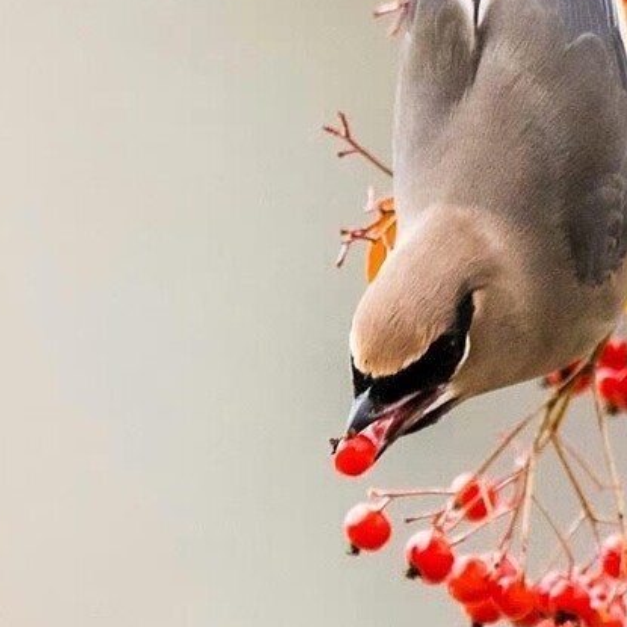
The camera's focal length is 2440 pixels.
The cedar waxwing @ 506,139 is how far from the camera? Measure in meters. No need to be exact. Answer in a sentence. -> The distance between the lens and the cedar waxwing @ 506,139 is 0.48 meters.
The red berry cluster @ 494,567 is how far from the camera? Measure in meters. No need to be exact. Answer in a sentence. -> The distance between the lens and the red berry cluster @ 494,567 is 0.48 meters.
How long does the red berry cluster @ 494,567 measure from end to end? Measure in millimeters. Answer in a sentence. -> The longest measurement of the red berry cluster @ 494,567 is around 65 millimeters.
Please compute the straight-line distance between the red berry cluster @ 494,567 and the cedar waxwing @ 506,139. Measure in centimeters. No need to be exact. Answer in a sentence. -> The 3D distance between the red berry cluster @ 494,567 and the cedar waxwing @ 506,139 comes to 8 centimeters.
